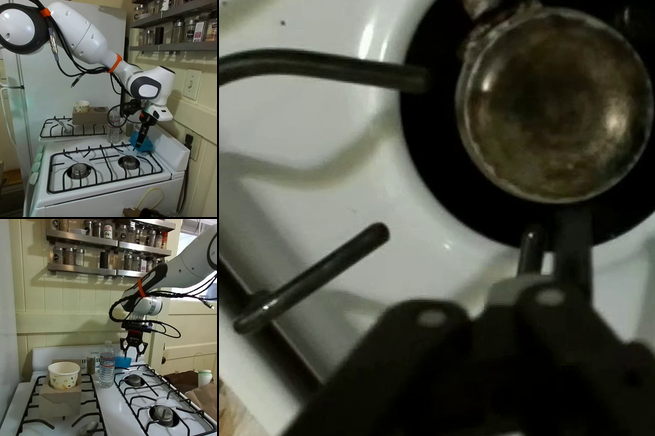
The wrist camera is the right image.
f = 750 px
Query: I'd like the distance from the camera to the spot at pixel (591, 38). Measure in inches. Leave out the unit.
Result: 8.8
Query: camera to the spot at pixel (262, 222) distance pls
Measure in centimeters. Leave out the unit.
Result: 26.2
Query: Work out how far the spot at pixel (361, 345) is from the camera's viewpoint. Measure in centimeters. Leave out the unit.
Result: 11.3
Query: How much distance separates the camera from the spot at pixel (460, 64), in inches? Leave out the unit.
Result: 9.7
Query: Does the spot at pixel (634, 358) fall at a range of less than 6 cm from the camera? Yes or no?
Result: No
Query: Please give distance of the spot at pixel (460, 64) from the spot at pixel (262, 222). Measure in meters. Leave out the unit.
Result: 0.083
